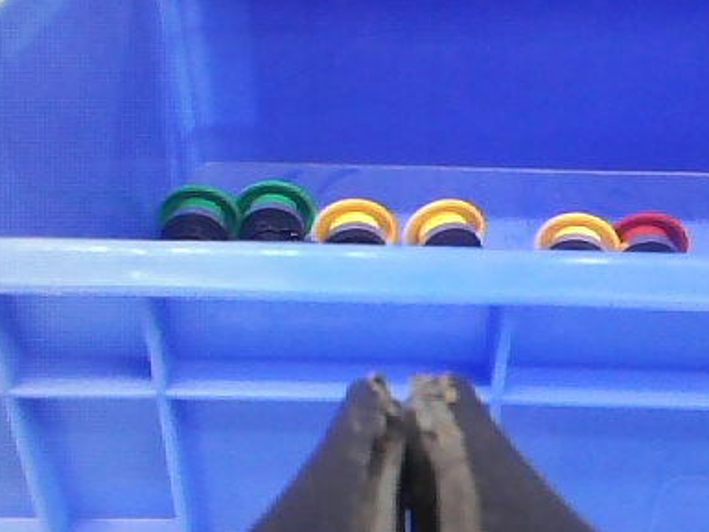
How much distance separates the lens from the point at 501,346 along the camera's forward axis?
0.536 ft

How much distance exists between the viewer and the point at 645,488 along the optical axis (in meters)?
0.189

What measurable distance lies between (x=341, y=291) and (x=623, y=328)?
52 millimetres

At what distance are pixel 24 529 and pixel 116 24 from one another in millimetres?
233

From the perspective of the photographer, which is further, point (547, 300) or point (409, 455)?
point (547, 300)

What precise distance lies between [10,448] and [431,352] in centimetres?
8.8

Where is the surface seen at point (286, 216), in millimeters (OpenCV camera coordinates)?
(-31, -22, 410)

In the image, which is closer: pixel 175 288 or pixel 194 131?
pixel 175 288

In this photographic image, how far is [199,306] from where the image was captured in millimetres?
163

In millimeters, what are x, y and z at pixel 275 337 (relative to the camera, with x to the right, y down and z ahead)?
(-14, 13, 168)

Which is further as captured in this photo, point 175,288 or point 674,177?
point 674,177

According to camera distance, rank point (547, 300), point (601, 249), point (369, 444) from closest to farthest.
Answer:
1. point (369, 444)
2. point (547, 300)
3. point (601, 249)

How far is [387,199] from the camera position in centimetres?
47.6

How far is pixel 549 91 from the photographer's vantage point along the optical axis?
0.466 m

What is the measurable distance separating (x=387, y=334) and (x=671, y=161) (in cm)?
36.9

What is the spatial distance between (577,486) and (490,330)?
0.048 meters

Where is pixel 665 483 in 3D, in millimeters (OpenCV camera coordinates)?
(65, 45, 188)

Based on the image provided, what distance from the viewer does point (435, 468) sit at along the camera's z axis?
9.4 centimetres

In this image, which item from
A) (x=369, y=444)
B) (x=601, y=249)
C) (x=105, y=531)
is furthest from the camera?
(x=601, y=249)

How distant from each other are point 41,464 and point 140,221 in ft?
0.773

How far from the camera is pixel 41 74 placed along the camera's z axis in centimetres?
29.4

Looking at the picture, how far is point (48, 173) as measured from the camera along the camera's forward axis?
0.993 feet

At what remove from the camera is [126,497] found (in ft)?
0.648
